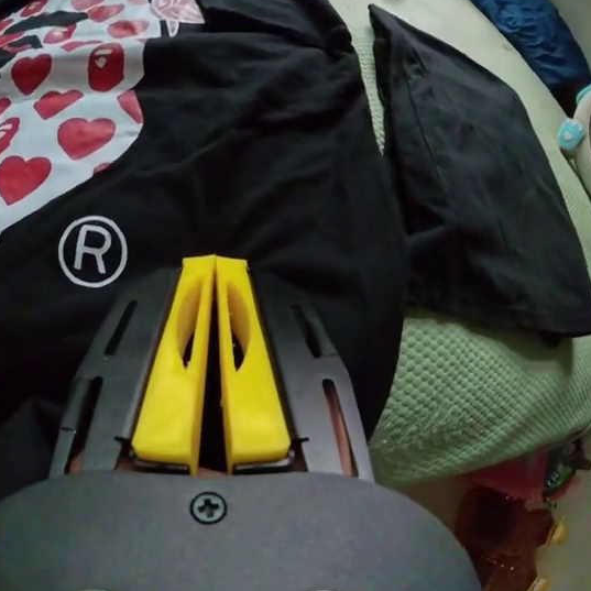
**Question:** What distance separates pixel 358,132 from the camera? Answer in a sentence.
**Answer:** Measured from the camera, pixel 358,132 is 18.9 cm away.

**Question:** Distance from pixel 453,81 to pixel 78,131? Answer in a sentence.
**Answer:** Measured point to point, pixel 78,131 and pixel 453,81 are 32.9 cm apart.

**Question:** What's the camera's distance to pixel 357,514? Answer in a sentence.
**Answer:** The distance between the lens and pixel 357,514 is 5.0 cm.

